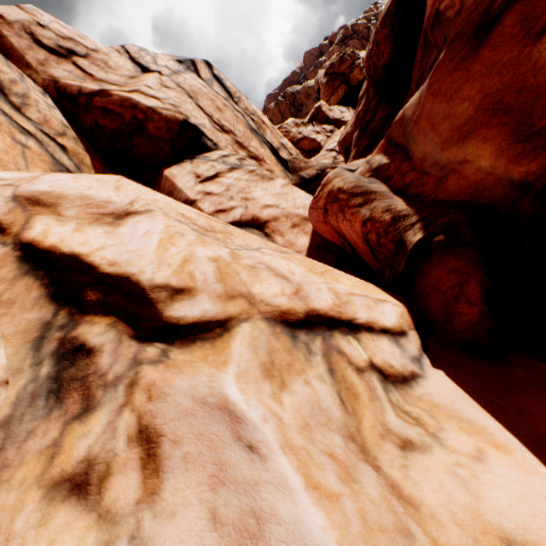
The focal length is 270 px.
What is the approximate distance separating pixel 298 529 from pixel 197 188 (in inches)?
450

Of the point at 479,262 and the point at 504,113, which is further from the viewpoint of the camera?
the point at 504,113

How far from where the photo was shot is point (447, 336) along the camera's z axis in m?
4.43

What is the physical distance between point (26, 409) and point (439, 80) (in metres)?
7.67

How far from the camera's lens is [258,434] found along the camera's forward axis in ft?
8.29

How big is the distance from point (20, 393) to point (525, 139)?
285 inches

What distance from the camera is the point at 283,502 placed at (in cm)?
196

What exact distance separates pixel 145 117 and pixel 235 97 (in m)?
9.59

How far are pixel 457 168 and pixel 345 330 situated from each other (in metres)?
3.91

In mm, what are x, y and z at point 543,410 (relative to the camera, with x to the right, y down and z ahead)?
(2913, 1482, 2936)

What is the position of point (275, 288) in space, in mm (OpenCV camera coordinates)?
(35, 257, 4438)

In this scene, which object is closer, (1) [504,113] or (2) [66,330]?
(2) [66,330]

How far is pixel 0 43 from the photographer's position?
11.1 metres

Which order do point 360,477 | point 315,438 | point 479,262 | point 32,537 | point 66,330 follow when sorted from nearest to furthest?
point 32,537, point 360,477, point 315,438, point 66,330, point 479,262

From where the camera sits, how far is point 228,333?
369 cm

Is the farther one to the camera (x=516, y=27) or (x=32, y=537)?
(x=516, y=27)

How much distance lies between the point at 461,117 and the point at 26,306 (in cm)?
743

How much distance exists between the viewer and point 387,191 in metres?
6.76

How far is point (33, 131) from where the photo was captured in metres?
9.10

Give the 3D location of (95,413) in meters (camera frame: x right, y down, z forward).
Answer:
(-1.67, 1.32, 2.56)

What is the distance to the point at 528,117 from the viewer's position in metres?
3.98

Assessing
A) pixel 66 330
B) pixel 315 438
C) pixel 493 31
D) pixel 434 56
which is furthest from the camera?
pixel 434 56

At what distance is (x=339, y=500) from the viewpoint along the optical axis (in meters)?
2.15
